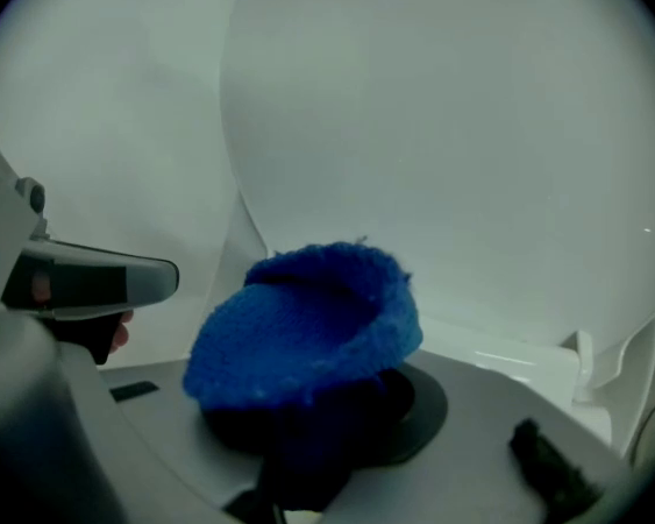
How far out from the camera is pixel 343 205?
0.392ft

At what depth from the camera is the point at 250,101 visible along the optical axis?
0.104m

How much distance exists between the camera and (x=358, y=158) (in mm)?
98

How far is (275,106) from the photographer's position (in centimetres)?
10.0

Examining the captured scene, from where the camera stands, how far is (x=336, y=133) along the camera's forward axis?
0.095 m

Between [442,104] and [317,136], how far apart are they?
0.258 ft

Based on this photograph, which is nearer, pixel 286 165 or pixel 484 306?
pixel 484 306

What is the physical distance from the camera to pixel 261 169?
0.137 meters

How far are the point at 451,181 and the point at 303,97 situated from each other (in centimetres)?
10.8

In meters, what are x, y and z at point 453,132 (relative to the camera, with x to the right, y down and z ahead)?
(0.064, -0.064, 0.064)

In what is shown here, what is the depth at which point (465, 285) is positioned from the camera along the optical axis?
0.321 ft

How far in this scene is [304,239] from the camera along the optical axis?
0.153m

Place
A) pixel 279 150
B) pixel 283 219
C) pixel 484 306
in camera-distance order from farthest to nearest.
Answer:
pixel 283 219 → pixel 279 150 → pixel 484 306

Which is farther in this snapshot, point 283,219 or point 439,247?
point 283,219

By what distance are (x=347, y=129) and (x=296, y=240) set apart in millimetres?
100

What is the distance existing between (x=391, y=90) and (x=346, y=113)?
0.030 meters

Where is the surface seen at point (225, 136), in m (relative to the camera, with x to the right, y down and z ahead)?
(-0.099, -0.119, 0.130)

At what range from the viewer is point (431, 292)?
0.113 meters

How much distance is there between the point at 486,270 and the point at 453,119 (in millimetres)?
88

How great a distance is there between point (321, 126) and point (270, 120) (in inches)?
1.85

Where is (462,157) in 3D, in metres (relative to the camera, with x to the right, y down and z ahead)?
(0.070, -0.052, 0.068)

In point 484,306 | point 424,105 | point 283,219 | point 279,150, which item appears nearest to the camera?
point 424,105

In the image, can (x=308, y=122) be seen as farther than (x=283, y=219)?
No
